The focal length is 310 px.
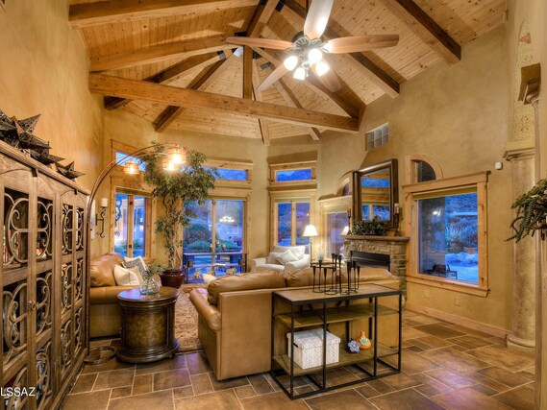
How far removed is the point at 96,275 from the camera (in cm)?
374

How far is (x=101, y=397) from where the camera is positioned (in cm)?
259

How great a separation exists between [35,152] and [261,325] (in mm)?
2355

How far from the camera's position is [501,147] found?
4332mm

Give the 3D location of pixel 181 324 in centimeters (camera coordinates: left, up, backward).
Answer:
(138, -178, -453)

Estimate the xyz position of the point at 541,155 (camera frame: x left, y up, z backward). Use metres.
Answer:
(-1.75, 0.33, -2.09)

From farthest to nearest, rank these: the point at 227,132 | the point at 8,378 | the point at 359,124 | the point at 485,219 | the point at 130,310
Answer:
1. the point at 227,132
2. the point at 359,124
3. the point at 485,219
4. the point at 130,310
5. the point at 8,378

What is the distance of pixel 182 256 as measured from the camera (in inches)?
318

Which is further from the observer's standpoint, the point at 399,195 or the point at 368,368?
the point at 399,195

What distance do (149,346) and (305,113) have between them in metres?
5.31

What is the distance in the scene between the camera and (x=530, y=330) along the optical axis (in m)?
3.83

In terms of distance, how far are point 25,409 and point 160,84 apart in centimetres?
494

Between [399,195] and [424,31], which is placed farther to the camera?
[399,195]

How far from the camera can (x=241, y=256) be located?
8718 millimetres

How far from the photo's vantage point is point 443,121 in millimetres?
5162

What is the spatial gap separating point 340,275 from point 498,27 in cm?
421

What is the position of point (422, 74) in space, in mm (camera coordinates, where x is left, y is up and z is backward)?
(-2637, 2322, -5570)

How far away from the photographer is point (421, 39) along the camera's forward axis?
5.00m

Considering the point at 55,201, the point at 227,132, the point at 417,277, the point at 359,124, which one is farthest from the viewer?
the point at 227,132

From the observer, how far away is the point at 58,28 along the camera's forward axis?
345cm

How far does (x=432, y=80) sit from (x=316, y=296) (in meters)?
4.57

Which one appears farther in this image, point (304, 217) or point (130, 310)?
point (304, 217)

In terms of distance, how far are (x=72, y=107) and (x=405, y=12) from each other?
4.92 meters
